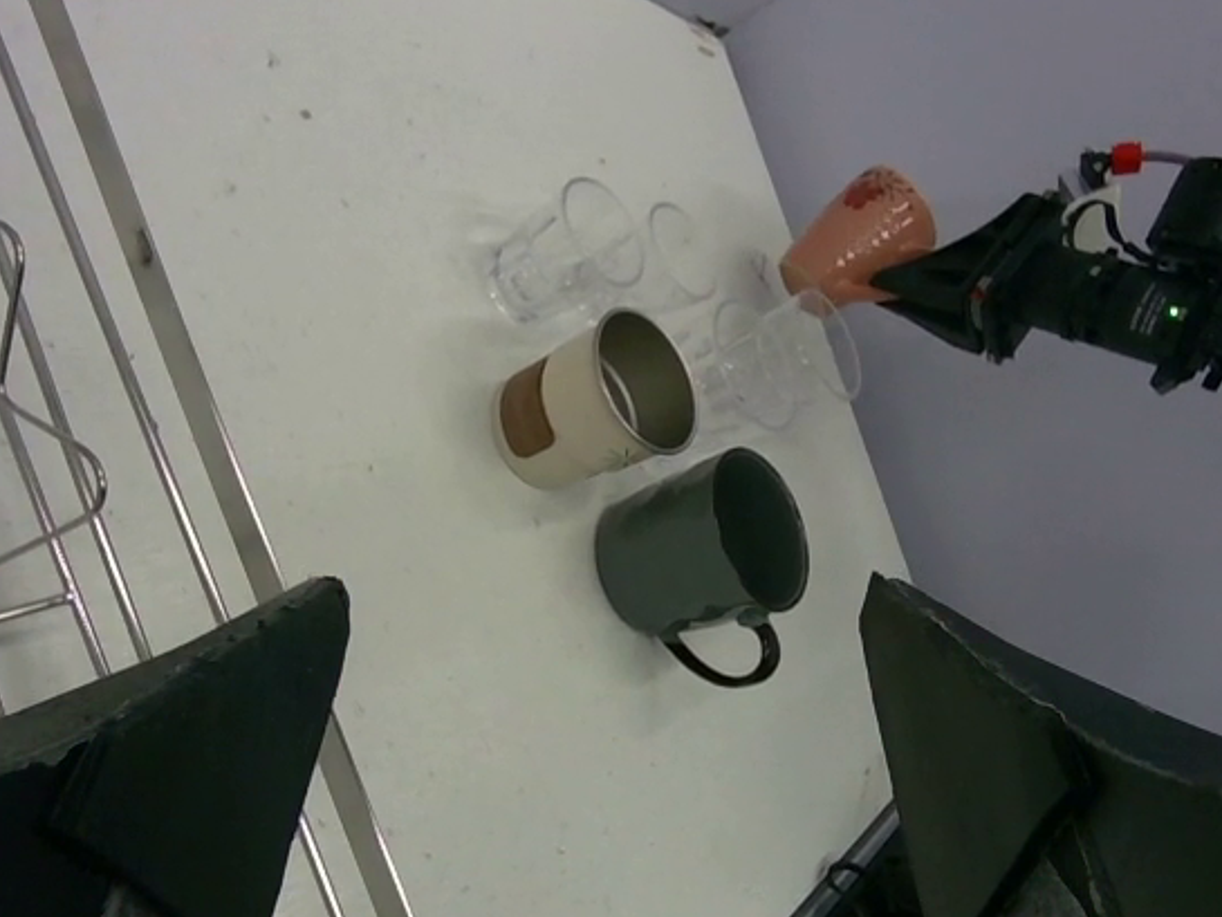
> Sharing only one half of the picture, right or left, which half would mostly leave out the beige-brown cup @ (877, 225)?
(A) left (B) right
A
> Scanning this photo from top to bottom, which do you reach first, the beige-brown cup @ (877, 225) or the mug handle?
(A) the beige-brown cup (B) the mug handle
A
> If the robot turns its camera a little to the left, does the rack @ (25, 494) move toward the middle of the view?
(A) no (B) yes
B
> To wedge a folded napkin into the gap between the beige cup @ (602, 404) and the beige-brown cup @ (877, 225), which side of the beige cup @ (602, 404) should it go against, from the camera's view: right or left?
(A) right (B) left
A
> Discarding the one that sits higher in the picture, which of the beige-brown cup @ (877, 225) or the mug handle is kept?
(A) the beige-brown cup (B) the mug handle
B
